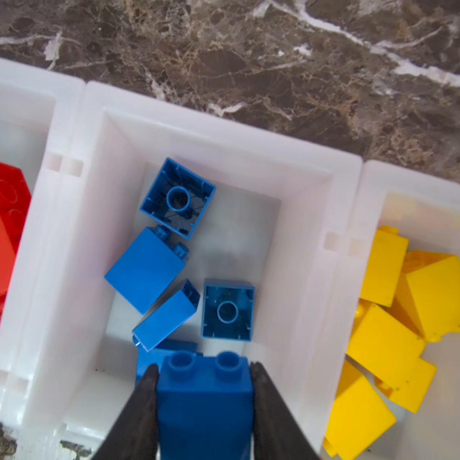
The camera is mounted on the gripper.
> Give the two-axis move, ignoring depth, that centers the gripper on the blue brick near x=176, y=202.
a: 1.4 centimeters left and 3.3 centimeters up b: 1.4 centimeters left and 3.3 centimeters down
a
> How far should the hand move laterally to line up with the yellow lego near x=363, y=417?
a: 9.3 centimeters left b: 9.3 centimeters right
b
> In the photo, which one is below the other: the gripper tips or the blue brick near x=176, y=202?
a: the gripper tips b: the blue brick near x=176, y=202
a
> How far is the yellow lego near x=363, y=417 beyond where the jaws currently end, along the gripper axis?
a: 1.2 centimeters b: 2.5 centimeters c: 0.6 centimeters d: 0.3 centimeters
b
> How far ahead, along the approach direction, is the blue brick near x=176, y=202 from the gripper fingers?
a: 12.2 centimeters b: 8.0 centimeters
b
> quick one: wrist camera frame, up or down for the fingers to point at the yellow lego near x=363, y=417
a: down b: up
a
